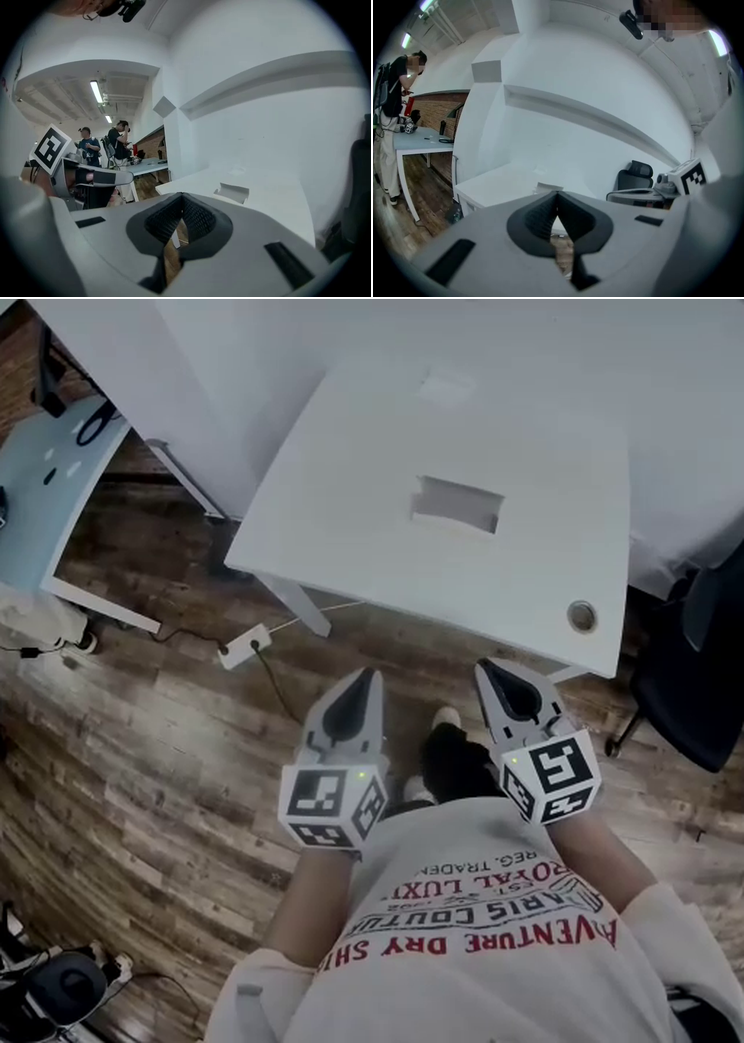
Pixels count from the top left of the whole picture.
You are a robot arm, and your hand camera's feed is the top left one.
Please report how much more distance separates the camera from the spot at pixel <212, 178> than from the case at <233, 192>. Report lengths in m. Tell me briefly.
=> by 0.261 m
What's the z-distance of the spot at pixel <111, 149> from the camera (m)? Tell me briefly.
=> Looks like 1.260 m.
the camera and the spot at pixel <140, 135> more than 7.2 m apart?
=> no
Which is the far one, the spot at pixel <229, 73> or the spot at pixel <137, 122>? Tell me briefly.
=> The spot at pixel <137, 122> is farther.
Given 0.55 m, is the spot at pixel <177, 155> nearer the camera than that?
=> no
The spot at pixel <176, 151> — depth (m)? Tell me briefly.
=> About 1.081 m from the camera.
